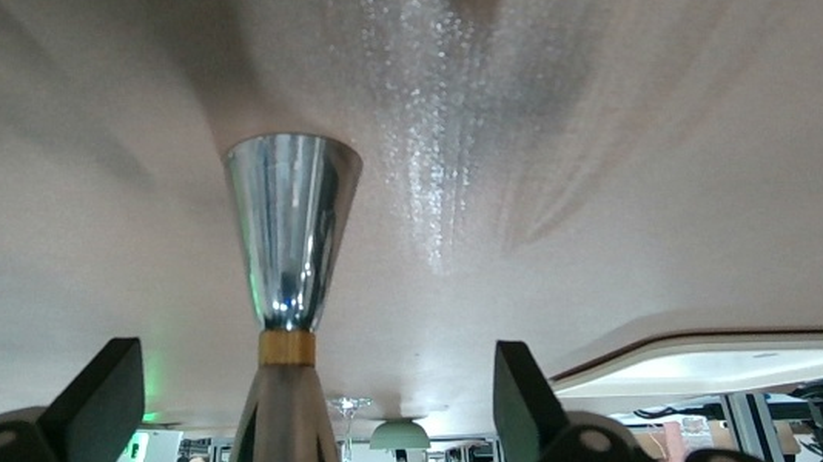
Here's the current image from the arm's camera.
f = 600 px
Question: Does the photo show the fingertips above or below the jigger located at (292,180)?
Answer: Below.

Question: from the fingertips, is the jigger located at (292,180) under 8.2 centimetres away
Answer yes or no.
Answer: Yes.

